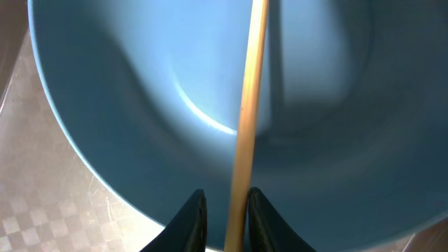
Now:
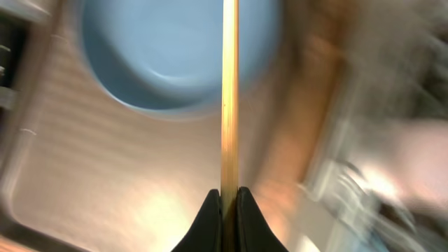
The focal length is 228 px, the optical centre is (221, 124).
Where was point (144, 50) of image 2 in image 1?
[190, 69]
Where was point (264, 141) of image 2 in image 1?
out of view
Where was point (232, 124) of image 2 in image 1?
moved
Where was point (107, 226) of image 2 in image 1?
out of view
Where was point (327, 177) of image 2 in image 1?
out of view
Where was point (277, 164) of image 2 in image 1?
out of view
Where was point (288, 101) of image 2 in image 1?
out of view
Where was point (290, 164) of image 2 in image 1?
out of view
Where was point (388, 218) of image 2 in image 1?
out of view
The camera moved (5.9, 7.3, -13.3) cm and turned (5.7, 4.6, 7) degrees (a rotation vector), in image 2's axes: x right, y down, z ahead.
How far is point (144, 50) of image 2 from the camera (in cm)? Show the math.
Match in image 1: (190, 69)
Lens distortion: small
Corrected for the turn = (190, 69) rotated by (-5.7, -4.6, -7) degrees = (167, 97)
Parallax in y = 97 - 50 = 47 px
Pixels from centre = 97 - 124 = -27 px
Depth = (focal length * move down - pixels from centre * move ahead) / parallax = (228 * 7.3 - (-27) * (-13.3)) / 47 = (1664.4 - 359.1) / 47 = 1305.3 / 47 = 27.8 cm
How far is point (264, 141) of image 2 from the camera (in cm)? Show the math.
Match in image 1: out of view, so can't triangulate
Depth by eye ~ 26.4 cm
